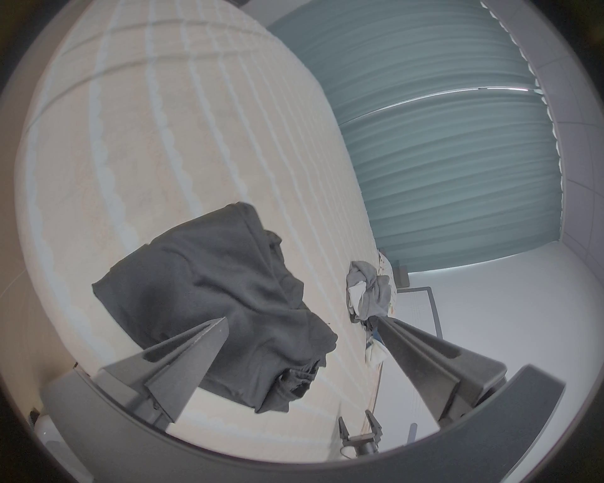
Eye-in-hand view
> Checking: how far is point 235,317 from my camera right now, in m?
0.148 metres.
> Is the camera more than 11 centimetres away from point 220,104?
Yep.
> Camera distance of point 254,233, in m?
0.195 metres.
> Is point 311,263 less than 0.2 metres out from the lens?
Nope.
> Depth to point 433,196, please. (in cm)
121.3 centimetres.
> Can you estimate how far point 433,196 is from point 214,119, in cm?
169.9 centimetres.
